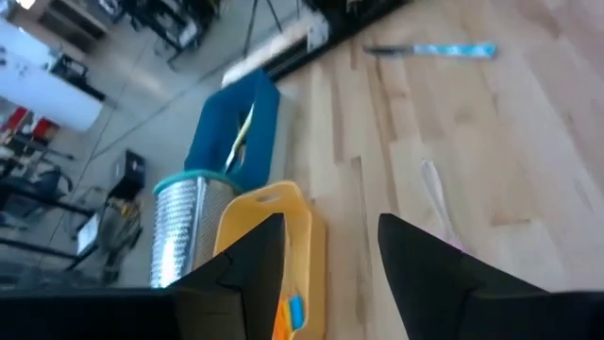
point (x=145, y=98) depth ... 4.16 metres.
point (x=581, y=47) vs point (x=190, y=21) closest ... Point (x=581, y=47).
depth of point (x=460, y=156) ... 0.35 metres.
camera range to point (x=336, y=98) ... 0.54 metres.
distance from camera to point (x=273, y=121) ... 0.60 metres.
